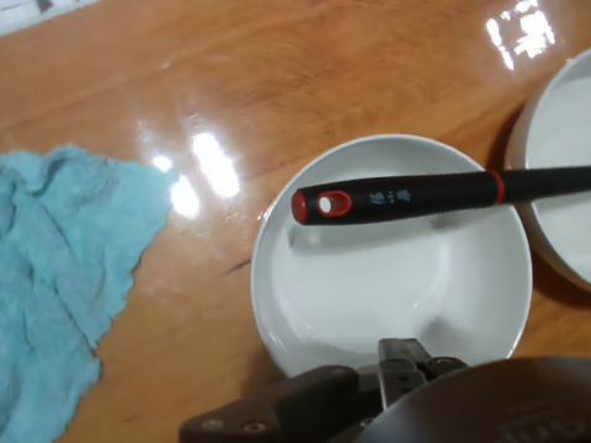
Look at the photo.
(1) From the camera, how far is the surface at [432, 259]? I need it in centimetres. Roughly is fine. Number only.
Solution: 43
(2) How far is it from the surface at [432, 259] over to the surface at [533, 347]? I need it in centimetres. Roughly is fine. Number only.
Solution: 11
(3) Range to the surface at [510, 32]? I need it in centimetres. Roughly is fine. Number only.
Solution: 46
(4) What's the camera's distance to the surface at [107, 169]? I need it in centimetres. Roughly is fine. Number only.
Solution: 40
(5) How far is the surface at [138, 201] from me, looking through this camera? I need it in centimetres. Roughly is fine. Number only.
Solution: 41
